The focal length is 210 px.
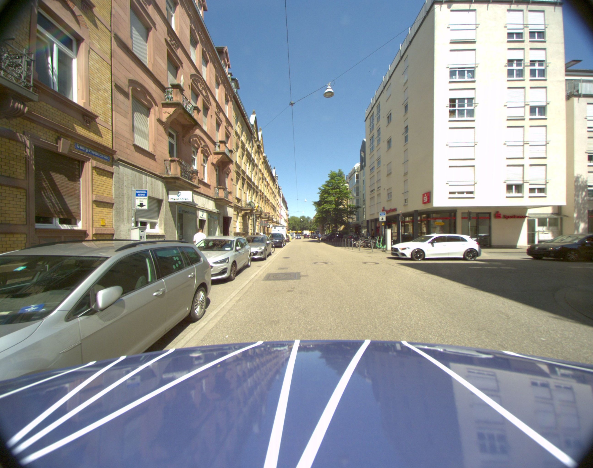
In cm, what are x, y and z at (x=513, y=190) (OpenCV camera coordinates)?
(1511, -318, 1461)

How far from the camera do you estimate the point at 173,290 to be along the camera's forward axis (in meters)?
3.09

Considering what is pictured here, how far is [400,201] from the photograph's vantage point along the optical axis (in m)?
20.2

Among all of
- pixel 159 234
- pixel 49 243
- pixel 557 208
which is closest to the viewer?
pixel 49 243

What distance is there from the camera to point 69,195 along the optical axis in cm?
597

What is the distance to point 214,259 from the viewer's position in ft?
20.6

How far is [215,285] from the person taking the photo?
5833mm

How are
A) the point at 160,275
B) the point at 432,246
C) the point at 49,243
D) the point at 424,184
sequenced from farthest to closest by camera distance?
the point at 424,184 > the point at 432,246 > the point at 49,243 > the point at 160,275

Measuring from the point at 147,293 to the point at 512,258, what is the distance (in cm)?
1860

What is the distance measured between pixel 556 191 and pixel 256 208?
27.7 m

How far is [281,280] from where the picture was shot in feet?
23.9

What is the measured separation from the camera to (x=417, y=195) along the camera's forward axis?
17017 mm

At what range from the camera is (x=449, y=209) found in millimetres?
16661

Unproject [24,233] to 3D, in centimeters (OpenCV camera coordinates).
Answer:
(-672, -7, 513)

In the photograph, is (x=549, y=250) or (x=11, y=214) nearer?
(x=11, y=214)

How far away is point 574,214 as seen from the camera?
54.5ft

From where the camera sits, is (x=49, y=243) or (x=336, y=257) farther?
(x=336, y=257)

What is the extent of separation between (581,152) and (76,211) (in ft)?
101

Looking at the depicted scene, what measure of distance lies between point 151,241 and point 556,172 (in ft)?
83.3

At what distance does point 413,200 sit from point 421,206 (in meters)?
1.24

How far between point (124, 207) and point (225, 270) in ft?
14.8

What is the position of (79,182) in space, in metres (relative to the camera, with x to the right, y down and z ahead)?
(-6.53, -1.60, 6.22)

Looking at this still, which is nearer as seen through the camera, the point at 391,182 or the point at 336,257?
the point at 336,257
